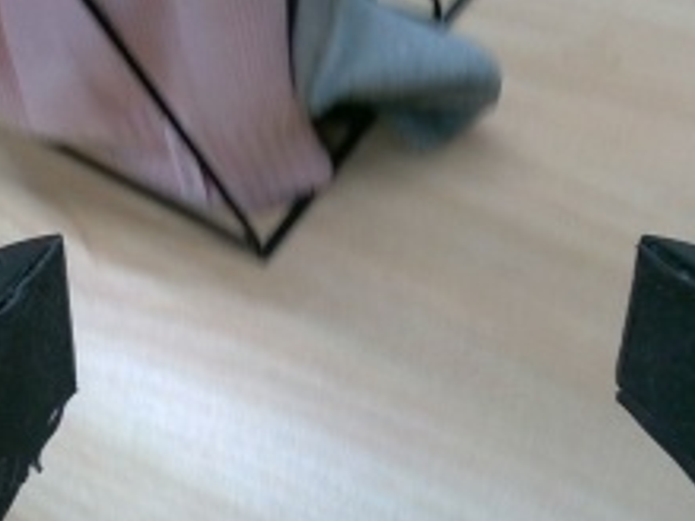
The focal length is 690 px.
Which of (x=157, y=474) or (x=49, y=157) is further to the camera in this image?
(x=49, y=157)

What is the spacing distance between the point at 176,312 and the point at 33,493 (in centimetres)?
6.5

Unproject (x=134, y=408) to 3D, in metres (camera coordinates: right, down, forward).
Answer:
(-0.062, 0.043, 0.197)

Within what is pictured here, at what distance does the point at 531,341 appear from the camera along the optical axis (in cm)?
20.2

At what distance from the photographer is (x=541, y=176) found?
0.238 meters

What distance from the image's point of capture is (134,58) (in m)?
0.177

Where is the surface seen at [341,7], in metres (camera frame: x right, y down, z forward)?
(-0.002, -0.068, 0.183)

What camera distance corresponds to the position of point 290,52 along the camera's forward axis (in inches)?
7.42

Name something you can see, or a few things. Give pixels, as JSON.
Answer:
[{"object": "wire rack", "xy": [252, 227]}]

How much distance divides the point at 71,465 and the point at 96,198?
94 mm

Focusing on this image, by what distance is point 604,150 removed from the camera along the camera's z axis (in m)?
0.243

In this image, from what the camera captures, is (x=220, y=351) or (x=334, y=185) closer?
(x=220, y=351)

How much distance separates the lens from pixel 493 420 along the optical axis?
191 millimetres

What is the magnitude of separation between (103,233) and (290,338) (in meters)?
0.079

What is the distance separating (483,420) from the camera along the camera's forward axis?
7.51 inches

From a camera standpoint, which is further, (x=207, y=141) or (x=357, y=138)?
(x=357, y=138)

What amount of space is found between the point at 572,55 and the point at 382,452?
0.562ft

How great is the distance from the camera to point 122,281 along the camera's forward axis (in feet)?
0.722
